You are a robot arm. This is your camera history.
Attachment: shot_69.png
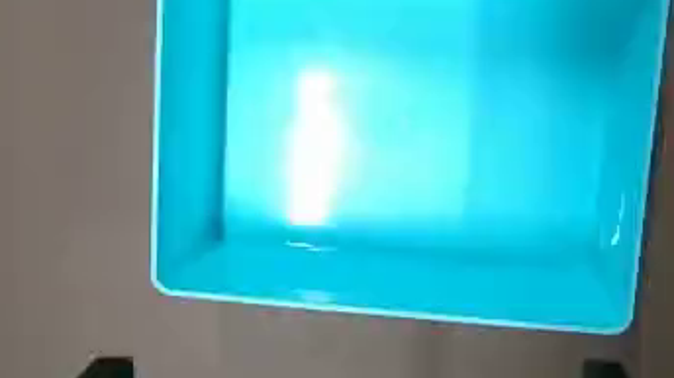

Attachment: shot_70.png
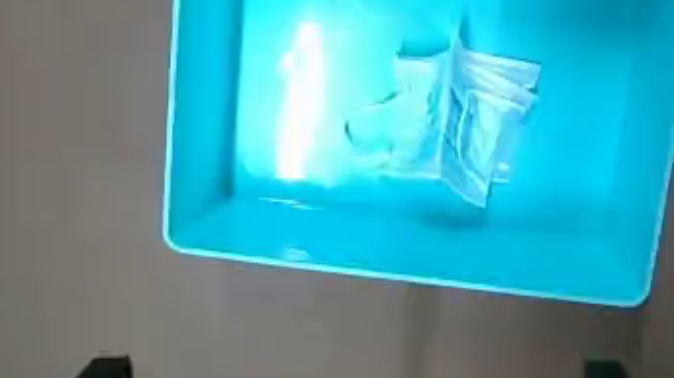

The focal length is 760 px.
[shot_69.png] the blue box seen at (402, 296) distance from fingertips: 37.5 centimeters
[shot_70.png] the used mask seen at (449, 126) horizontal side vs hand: Right
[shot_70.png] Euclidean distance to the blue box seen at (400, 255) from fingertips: 37.7 centimeters
